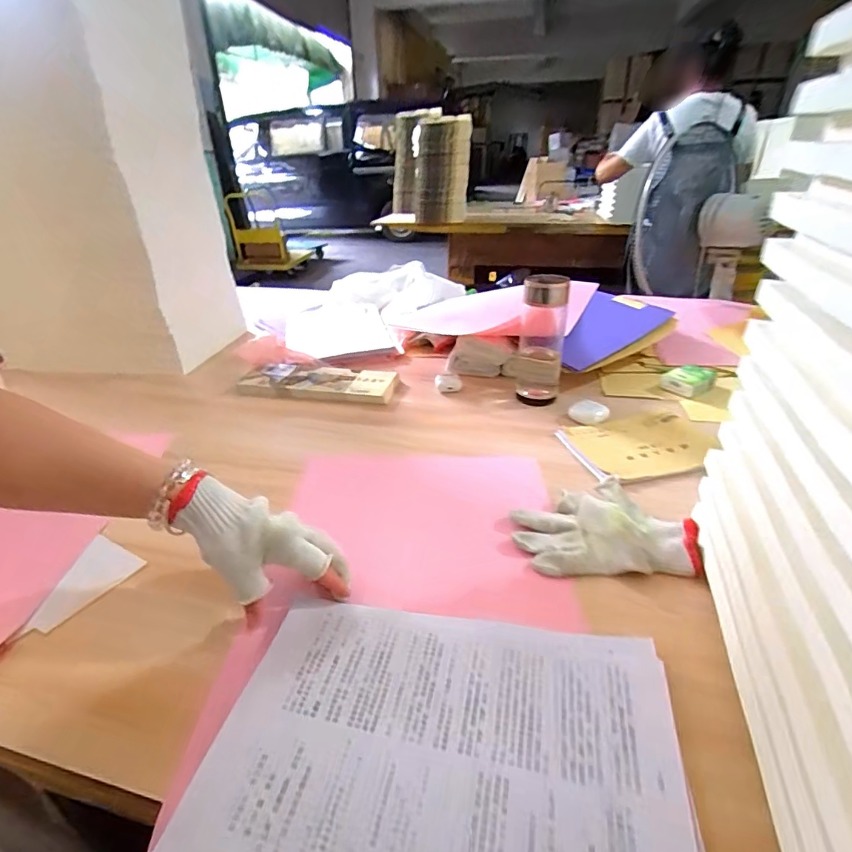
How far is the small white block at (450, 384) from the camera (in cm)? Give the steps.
Opposite edges: (434, 384), (462, 384)
Physical size ≈ 4.8 cm
Size in the image = 462 − 434 = 28 px
Focal length ≈ 490 px
Depth = focal length × physical size / size in the image = 490 × 4.8 / 28 = 84.0 cm
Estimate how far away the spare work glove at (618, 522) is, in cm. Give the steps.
Opposite edges: (512, 534), (698, 534)
Physical size ≈ 19.0 cm
Size in the image = 698 − 512 = 186 px
Depth = focal length × physical size / size in the image = 490 × 19.0 / 186 = 50.1 cm
